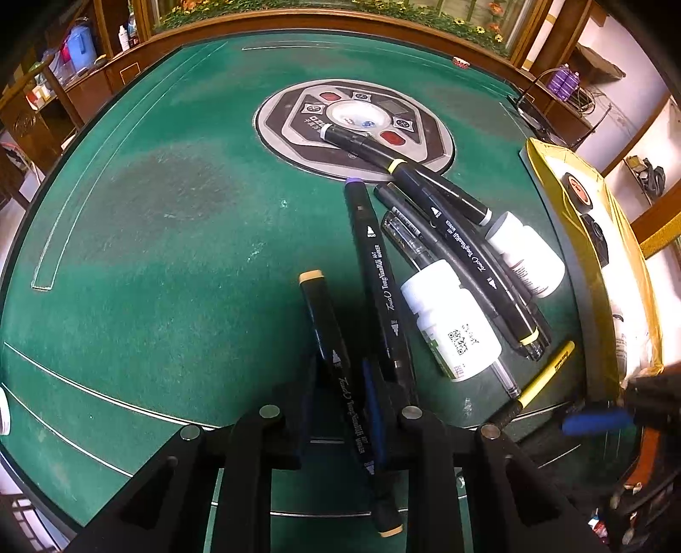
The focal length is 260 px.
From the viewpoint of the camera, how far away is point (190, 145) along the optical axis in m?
0.18

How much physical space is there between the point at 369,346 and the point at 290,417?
0.212 feet

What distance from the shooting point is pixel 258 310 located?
137 millimetres

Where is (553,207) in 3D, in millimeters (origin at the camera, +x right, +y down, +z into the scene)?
(225, -89, 191)

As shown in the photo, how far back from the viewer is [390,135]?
0.20 metres

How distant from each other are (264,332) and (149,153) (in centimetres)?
21.1

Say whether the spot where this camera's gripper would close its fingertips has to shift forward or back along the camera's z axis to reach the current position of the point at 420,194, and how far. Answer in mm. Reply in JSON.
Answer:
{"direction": "forward", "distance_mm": 20}

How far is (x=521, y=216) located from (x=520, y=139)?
188 mm

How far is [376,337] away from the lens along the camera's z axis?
13.1cm

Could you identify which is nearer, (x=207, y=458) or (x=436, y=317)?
(x=207, y=458)

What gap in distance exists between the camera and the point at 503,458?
0.05m

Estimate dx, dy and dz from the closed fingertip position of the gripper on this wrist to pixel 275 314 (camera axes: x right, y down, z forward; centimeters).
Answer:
(-3.3, -2.4, 0.7)

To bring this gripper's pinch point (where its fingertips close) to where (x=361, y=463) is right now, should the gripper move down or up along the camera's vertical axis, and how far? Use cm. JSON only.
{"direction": "down", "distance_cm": 4.8}

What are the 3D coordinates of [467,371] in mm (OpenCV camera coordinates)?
(62, 37, 108)

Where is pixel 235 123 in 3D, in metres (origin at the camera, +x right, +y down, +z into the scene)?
(-0.094, -0.158, 0.193)

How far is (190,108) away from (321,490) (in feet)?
1.18

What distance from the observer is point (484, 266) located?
0.445 ft

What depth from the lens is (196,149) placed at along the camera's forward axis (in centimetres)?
17.8

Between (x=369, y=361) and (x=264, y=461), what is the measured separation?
0.210 feet

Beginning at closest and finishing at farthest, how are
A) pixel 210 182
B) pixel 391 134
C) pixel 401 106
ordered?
pixel 210 182
pixel 391 134
pixel 401 106

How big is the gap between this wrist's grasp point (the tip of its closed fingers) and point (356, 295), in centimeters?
3.9

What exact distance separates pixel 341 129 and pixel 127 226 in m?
0.18

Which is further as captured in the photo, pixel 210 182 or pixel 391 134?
pixel 391 134

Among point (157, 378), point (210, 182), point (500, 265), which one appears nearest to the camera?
point (157, 378)

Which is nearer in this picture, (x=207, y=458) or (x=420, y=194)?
(x=207, y=458)

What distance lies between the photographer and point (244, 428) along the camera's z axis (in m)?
0.07

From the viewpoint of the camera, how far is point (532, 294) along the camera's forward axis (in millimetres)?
158
